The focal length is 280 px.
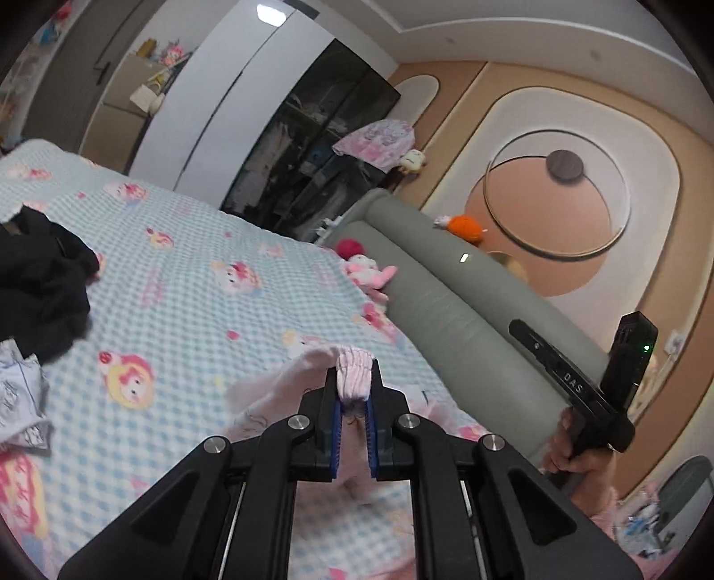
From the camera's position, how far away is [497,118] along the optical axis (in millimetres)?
1178

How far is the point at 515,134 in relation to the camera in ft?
3.58

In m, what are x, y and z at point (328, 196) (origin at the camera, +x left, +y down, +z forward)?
(0.181, -0.845, 2.216)

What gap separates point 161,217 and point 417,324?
1.09m

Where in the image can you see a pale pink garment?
(286, 379)

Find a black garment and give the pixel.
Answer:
(40,277)

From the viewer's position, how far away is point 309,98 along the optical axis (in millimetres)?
1621

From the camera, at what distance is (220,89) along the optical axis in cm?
127.0

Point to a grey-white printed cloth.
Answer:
(22, 402)

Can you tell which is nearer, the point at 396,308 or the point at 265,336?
the point at 265,336

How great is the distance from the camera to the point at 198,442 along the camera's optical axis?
348mm

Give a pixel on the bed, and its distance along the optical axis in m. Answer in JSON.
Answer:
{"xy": [188, 268], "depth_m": 0.719}

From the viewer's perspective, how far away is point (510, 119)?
3.654ft

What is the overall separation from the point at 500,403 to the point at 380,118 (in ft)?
7.21

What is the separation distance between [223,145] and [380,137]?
1.10 m

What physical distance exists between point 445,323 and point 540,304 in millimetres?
386

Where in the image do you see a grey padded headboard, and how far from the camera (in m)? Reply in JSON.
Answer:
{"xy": [446, 295], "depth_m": 1.091}

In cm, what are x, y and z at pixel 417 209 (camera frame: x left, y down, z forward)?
(-38.8, -49.7, 149.3)

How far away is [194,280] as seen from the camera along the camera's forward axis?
2.283ft

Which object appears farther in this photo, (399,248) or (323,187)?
(323,187)

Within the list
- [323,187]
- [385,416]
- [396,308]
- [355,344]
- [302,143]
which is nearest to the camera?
[385,416]

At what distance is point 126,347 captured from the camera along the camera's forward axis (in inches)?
15.42
